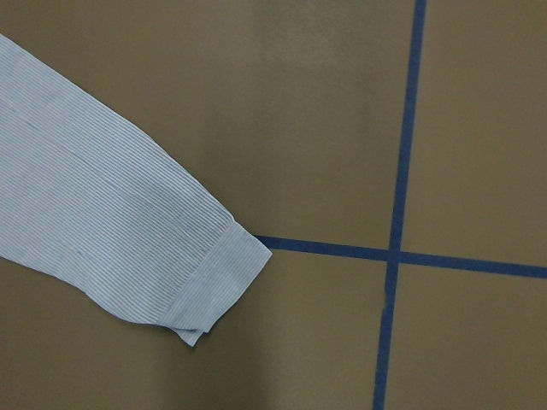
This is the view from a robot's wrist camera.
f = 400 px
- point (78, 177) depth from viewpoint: 34.4 cm.
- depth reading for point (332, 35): 34.7 cm.
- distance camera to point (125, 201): 34.1 cm.
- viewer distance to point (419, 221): 33.8 cm.
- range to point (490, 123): 34.1 cm.
